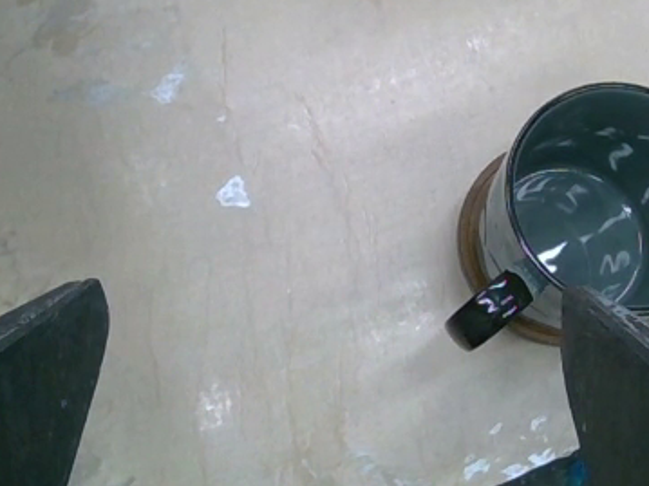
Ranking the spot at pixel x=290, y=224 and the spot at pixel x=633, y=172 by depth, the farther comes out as the spot at pixel x=290, y=224.
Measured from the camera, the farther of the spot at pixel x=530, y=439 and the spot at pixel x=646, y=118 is the spot at pixel x=530, y=439.
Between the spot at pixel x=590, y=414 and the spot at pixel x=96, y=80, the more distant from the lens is the spot at pixel x=96, y=80.
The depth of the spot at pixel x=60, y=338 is 12.9 cm.
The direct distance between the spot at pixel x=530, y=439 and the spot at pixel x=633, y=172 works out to 13.8 cm.
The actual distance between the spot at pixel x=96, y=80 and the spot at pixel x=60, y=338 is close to 31.6 cm.
